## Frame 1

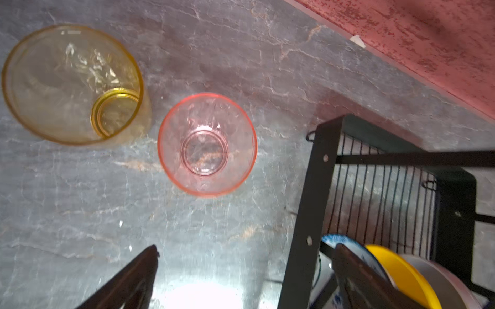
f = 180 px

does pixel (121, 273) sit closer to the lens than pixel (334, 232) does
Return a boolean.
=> true
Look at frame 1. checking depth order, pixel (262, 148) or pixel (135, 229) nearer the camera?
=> pixel (135, 229)
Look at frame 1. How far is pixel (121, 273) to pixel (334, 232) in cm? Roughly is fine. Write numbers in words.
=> thirty centimetres
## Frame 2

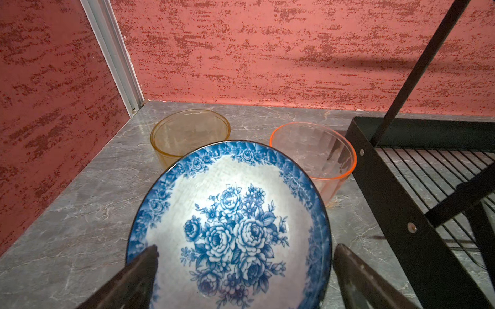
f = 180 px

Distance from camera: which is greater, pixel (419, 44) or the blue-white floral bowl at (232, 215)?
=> pixel (419, 44)
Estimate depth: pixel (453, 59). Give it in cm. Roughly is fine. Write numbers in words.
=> thirty-eight centimetres
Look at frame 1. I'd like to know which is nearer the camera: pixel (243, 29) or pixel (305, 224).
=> pixel (305, 224)
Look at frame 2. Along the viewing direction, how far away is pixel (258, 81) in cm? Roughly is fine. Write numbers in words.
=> forty-two centimetres
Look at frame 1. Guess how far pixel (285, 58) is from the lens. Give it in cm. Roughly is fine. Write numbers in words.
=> twenty-eight centimetres
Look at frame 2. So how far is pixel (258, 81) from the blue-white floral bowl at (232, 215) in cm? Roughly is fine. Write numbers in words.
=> thirty-five centimetres
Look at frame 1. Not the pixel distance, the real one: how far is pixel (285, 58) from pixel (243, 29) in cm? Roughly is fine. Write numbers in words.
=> eight centimetres
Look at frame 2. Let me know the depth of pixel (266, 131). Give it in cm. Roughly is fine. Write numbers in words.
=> thirty-five centimetres
